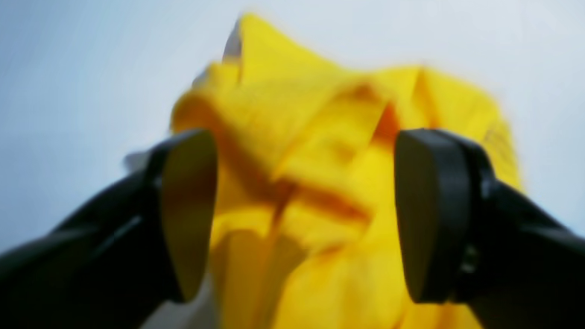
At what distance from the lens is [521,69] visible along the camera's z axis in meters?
0.34

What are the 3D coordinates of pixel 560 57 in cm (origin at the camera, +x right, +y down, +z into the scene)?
(26.1, -10.4, 37.9)

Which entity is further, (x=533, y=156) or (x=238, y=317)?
(x=533, y=156)

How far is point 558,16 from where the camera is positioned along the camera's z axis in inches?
15.51

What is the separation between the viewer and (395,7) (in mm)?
287

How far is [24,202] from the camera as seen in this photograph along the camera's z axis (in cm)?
16.9

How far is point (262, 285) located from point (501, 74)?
0.883 feet

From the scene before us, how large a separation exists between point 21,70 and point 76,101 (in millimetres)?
24

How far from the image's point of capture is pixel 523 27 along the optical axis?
35.8 centimetres

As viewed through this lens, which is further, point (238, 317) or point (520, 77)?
point (520, 77)

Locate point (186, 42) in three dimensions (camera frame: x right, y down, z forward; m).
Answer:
(-0.055, -0.063, 0.214)

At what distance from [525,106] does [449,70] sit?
0.09m

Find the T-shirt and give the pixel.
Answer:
(320, 204)

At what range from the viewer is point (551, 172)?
33.3cm

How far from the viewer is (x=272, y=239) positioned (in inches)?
7.40

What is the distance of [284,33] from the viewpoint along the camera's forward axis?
24.0 cm

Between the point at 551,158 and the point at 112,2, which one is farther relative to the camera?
the point at 551,158

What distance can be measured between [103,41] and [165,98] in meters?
0.04
